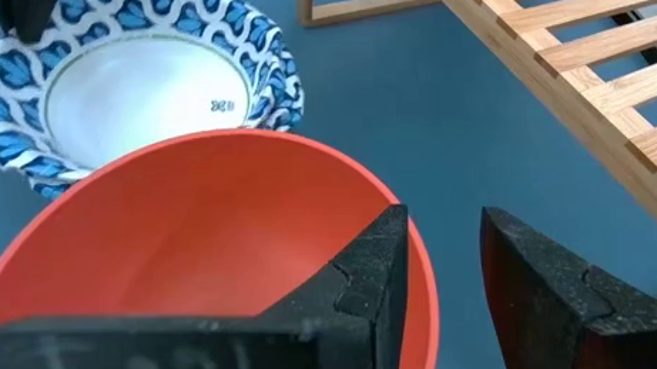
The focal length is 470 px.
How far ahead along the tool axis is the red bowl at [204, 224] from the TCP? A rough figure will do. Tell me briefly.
10 cm or so.
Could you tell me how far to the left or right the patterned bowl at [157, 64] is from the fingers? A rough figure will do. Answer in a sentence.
It comes to 19 cm left.
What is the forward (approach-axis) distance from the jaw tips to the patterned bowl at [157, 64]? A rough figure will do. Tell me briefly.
Approximately 25 cm.
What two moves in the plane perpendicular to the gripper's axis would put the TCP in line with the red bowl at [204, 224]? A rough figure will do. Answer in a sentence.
Go 11 cm left and 6 cm down.
